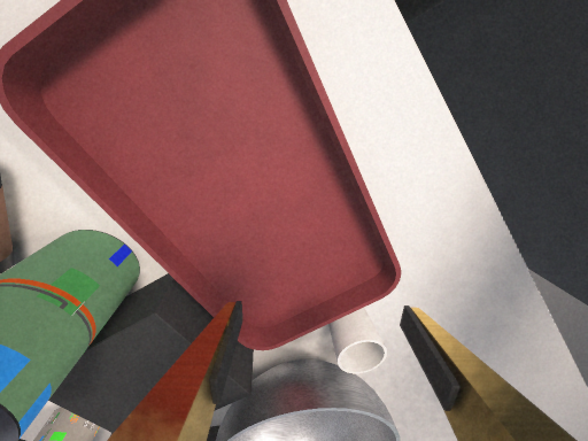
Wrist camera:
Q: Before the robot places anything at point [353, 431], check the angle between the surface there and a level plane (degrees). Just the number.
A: 59
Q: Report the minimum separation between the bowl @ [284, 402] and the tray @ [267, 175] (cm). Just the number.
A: 2.5
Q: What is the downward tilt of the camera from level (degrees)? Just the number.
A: 64
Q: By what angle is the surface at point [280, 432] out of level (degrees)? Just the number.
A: 45
